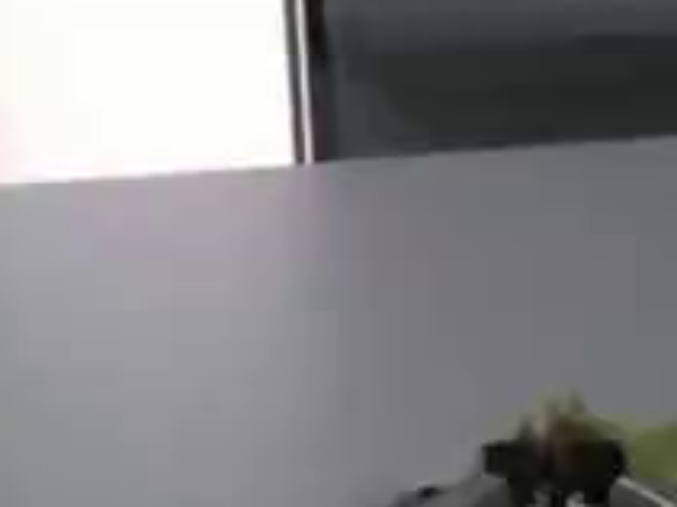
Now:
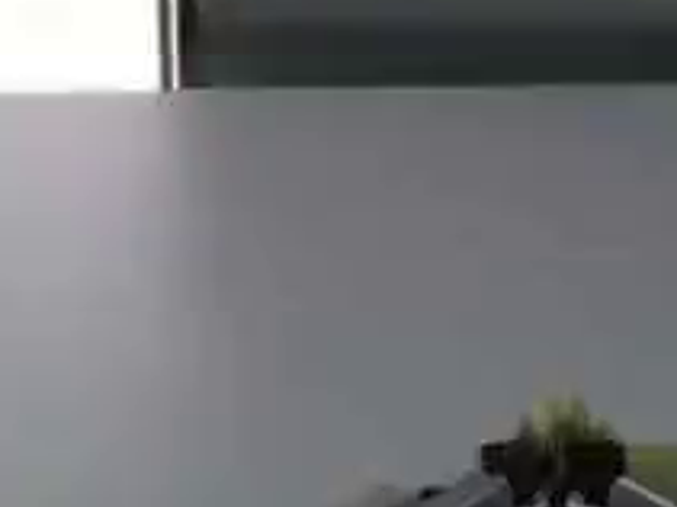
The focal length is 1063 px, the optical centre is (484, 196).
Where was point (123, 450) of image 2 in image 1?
out of view
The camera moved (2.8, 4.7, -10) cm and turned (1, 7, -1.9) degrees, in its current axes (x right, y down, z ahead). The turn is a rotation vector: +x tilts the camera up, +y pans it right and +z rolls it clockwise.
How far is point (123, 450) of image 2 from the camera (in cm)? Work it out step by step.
Same point in image 1: out of view, so can't triangulate
Depth by eye: about 30.1 cm
